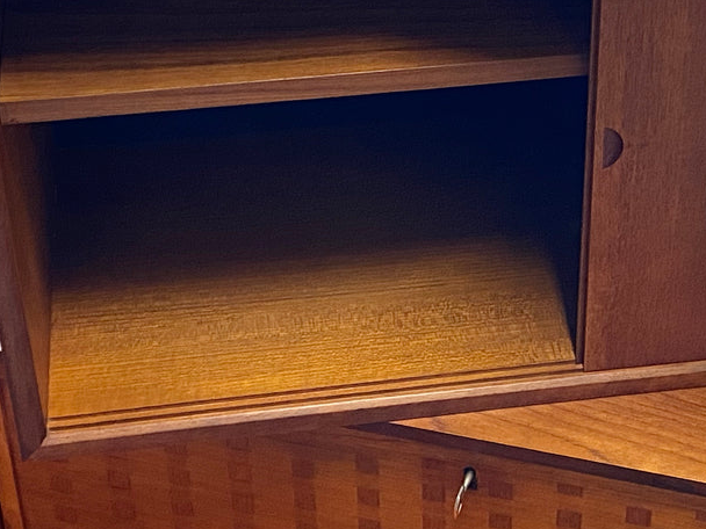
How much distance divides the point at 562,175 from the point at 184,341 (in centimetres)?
30

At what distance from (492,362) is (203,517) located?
26 centimetres

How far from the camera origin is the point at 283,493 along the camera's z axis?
112cm

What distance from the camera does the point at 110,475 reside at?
1.15 m

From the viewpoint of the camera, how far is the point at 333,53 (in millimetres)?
905

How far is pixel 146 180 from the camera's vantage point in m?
1.20

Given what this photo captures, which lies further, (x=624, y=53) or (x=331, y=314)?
(x=331, y=314)

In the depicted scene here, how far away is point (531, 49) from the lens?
902mm

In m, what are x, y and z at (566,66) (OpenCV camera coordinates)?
(0.12, -0.11, 0.90)

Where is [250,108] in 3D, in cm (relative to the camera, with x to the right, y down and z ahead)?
(-8, -12, 127)

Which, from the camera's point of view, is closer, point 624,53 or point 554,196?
point 624,53

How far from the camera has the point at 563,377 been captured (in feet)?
3.38

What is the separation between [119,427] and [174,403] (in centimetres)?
4

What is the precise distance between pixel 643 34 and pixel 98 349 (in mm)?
422

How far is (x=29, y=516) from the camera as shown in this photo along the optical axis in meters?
1.20

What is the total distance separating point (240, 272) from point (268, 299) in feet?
0.11

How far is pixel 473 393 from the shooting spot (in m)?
1.03

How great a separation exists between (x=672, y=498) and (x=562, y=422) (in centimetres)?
9

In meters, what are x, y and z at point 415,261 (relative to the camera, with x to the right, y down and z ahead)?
(0.04, 0.00, 1.11)

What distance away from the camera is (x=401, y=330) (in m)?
1.06

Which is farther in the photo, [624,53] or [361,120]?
[361,120]
